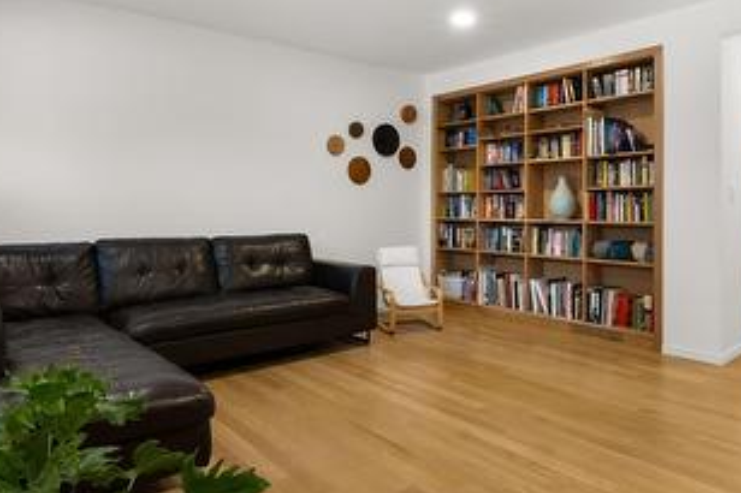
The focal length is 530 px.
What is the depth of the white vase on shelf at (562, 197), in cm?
451.6
